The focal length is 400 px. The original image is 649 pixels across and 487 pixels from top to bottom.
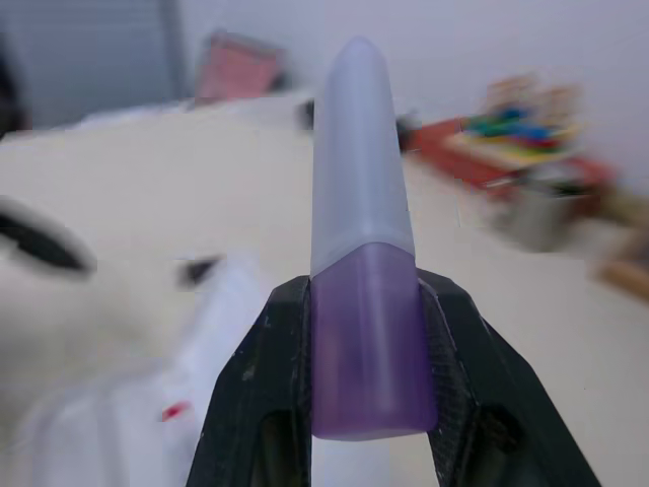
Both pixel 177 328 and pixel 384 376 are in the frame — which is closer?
pixel 384 376

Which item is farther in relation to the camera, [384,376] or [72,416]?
[72,416]

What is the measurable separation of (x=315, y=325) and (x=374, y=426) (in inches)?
0.93

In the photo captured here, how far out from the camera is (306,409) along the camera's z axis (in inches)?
2.57

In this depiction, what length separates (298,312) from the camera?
7.7cm

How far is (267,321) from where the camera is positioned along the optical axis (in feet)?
0.246

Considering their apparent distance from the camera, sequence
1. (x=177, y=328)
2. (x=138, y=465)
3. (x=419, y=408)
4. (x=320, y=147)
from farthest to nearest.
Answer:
(x=177, y=328) → (x=138, y=465) → (x=320, y=147) → (x=419, y=408)

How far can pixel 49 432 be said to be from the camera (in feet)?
0.833

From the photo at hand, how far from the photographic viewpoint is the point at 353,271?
85mm

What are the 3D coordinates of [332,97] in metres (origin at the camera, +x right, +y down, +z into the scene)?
(0.004, -0.046, 0.125)

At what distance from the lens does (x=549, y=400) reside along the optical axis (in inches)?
2.37

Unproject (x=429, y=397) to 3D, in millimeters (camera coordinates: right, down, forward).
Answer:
(20, 28, 73)

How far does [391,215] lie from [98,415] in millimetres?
267

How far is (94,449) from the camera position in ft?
0.806

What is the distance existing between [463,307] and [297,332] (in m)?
0.031

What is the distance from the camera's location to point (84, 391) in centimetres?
28.1

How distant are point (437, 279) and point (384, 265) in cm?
1.2

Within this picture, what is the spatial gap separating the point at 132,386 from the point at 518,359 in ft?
0.953

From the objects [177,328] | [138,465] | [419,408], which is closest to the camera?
[419,408]

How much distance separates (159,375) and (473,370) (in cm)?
28.5

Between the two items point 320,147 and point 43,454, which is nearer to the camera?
point 320,147

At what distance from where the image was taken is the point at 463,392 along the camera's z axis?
61 mm

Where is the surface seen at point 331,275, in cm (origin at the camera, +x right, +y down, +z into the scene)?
(0.2, 0.7, 8.9)
